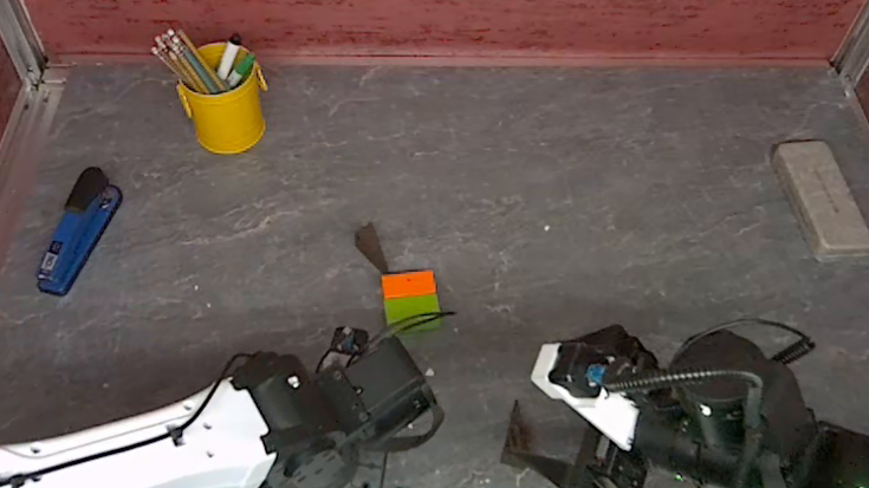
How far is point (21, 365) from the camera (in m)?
0.942
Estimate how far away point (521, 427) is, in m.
0.886
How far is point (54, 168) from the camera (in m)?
1.120
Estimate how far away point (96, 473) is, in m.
0.475
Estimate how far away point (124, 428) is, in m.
0.505
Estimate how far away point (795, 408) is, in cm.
54.9
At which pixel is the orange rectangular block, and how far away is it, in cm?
(404, 282), 97.7 cm
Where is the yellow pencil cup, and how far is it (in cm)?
(228, 122), 110.9 cm
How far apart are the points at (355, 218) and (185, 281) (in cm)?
21.7
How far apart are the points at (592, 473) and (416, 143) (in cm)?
57.8
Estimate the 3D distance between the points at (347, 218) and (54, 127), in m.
0.428
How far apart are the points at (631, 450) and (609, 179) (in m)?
0.518
